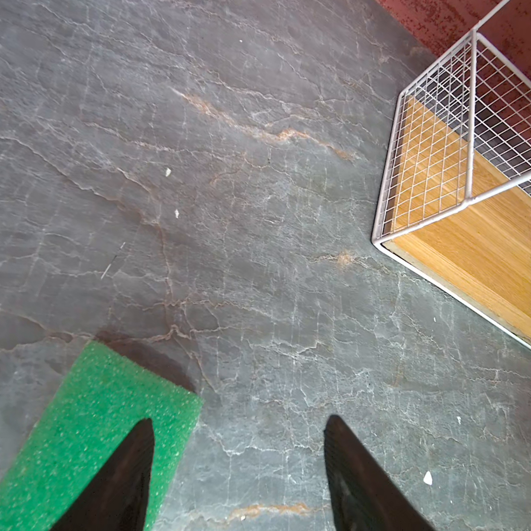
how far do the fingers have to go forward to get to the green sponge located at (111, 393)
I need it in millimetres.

43 millimetres.

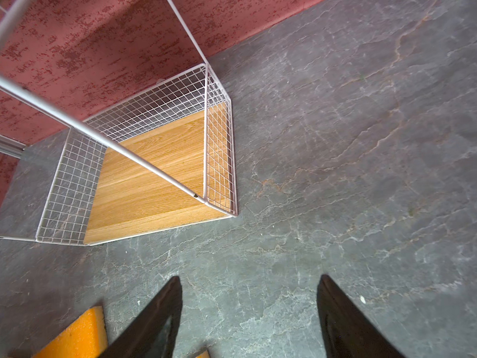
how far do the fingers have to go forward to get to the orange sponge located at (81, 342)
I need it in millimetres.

93 millimetres.

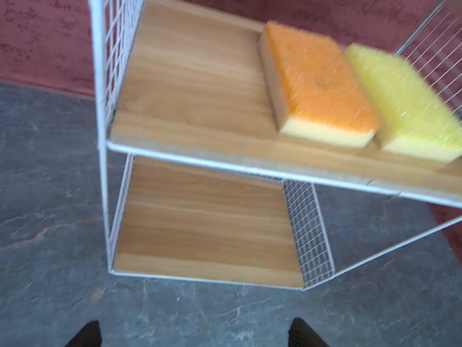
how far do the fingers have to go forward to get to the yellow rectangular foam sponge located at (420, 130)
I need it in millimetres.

120 millimetres.

